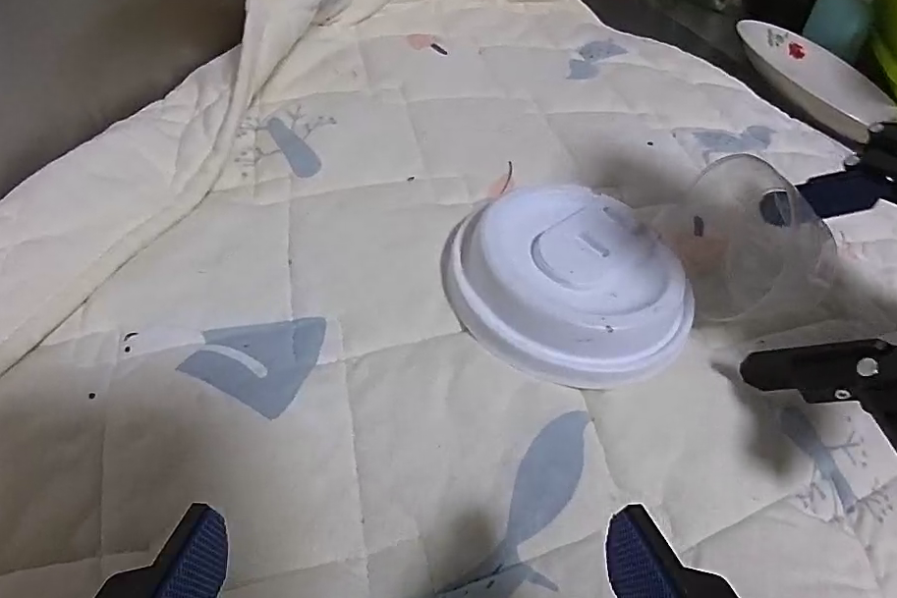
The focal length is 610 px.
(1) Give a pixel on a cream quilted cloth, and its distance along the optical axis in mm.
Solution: [315, 271], 211 mm
